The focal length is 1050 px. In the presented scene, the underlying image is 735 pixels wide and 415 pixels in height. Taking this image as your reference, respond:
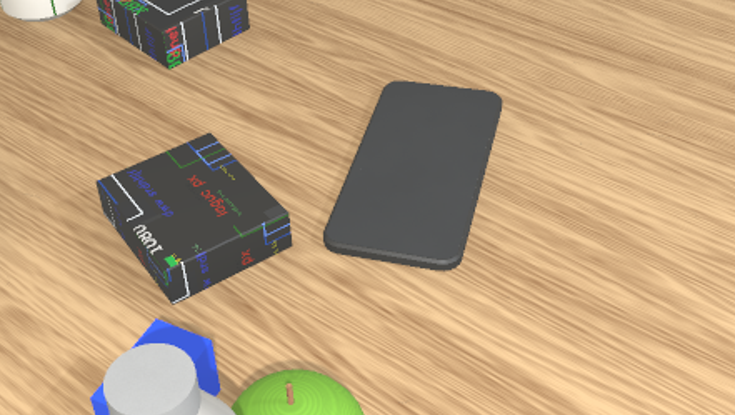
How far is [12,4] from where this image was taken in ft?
2.405

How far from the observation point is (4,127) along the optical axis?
653 mm

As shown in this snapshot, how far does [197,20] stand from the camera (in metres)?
0.691

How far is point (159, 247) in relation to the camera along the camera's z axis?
53.1 cm

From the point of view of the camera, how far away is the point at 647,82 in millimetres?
668

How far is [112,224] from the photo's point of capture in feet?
1.901
